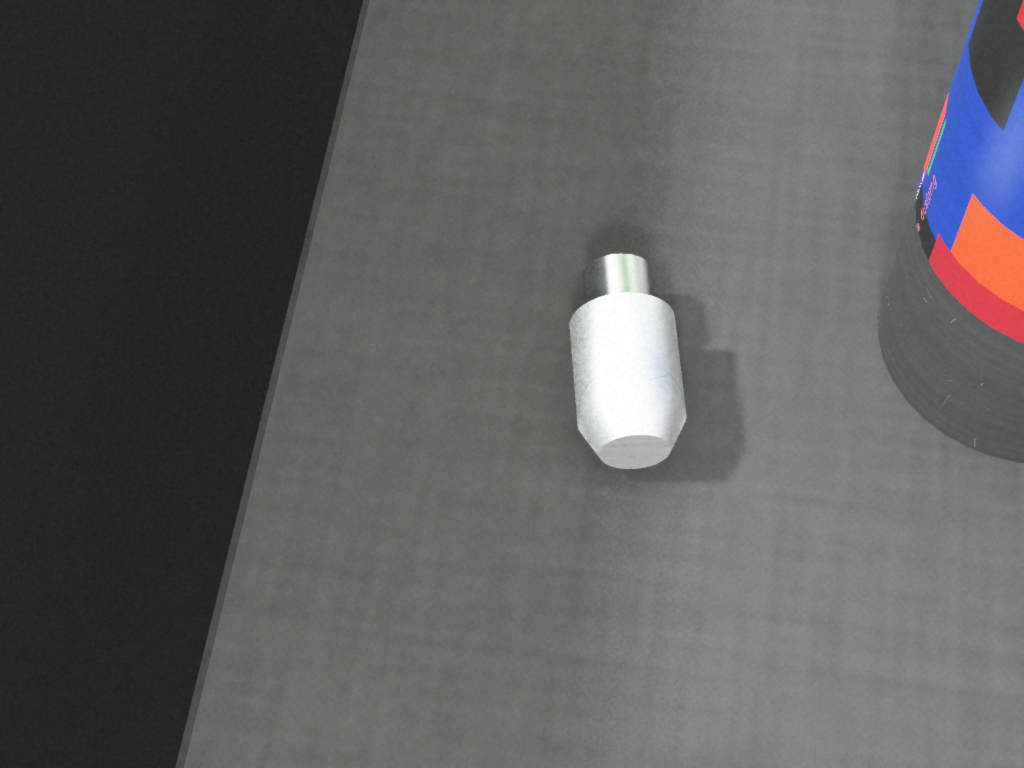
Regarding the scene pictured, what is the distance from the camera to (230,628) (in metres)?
0.33

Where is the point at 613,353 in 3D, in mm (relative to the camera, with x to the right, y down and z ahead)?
(20, -6, 338)

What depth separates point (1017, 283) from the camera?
306 millimetres

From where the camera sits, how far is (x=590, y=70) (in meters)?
0.40

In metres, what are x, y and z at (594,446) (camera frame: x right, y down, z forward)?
(0.016, 0.012, 0.339)

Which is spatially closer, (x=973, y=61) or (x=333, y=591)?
(x=973, y=61)

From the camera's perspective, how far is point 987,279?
12.24 inches

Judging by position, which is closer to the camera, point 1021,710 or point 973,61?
point 973,61

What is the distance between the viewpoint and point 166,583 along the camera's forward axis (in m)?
0.53

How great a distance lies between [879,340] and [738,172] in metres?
0.05

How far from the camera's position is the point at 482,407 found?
0.36 m

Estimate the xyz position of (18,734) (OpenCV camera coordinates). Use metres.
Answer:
(-0.115, 0.082, 0.408)

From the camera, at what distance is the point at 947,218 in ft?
1.03

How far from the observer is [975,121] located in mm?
293

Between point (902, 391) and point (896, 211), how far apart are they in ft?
0.15

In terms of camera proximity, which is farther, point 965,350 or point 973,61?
point 965,350

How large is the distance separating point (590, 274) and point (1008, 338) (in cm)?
8.4

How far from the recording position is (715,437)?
0.35m

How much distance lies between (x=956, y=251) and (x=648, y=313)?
6.1 cm

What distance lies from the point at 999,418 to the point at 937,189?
5.1cm

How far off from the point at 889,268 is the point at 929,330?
41 millimetres
